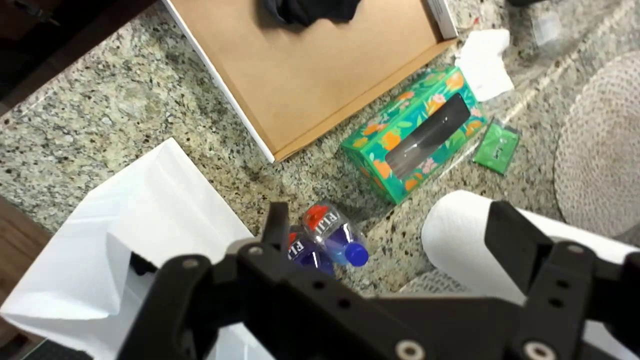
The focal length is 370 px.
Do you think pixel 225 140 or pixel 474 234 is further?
pixel 225 140

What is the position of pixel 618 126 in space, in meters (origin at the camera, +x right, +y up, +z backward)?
(0.594, 0.109, -0.735)

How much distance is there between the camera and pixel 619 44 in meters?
0.694

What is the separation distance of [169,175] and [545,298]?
1.462 ft

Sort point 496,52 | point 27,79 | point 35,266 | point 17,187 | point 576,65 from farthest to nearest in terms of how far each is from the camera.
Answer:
point 27,79, point 496,52, point 576,65, point 17,187, point 35,266

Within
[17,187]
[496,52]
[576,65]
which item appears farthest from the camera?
[496,52]

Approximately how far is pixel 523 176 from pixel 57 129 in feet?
2.525

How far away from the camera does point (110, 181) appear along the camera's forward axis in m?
0.531

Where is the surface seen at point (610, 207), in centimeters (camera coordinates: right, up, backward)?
(61.3, -5.7, -78.1)

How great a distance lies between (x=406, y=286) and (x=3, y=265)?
1433mm

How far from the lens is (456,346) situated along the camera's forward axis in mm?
80

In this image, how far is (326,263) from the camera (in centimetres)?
56.0

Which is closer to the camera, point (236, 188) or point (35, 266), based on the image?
point (35, 266)

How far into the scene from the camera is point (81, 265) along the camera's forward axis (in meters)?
0.301

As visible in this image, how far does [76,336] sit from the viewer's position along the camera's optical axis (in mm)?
272

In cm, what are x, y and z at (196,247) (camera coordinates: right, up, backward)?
(-12.8, -6.8, -37.1)

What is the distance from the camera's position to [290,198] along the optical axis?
0.660 m

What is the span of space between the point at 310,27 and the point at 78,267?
1.570 ft

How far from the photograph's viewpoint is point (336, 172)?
2.232 feet

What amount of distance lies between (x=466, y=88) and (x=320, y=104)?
251mm

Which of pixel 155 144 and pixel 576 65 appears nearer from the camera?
pixel 155 144

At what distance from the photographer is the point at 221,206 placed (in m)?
0.574

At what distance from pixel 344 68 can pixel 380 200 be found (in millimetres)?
248
